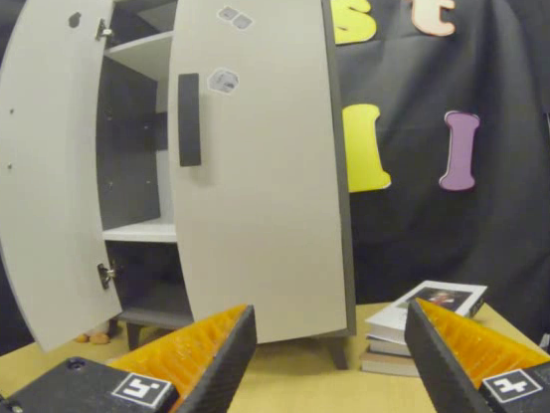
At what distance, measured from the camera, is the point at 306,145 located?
48.1cm

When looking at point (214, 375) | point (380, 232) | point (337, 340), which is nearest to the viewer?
point (214, 375)

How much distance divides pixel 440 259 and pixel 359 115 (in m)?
0.598

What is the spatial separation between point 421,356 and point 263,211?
39.4 cm

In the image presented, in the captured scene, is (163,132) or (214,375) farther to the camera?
(163,132)

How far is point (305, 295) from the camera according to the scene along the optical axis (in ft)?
1.687

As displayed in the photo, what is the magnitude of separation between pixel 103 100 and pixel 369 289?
38.56 inches

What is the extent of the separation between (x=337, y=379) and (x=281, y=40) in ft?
2.474

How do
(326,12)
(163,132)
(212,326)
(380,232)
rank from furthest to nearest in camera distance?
(380,232), (163,132), (326,12), (212,326)

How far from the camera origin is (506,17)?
2.392 feet

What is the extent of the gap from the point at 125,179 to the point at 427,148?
0.859 m

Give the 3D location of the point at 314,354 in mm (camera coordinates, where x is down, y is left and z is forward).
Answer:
(409, -83, 694)

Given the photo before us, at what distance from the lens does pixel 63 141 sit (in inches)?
19.04

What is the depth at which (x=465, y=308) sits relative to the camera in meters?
0.563

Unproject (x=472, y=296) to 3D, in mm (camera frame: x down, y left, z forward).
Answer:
(243, -438, 598)

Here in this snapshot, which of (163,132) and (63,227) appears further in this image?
(163,132)

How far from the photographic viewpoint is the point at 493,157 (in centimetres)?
84.6

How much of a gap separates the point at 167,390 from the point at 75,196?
22.72 inches

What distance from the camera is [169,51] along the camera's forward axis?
609mm

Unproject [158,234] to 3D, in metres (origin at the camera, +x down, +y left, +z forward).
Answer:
(0.064, 0.228, 0.593)

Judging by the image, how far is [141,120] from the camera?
74.8 cm

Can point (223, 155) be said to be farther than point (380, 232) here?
No

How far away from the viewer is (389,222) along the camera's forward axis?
0.949 meters
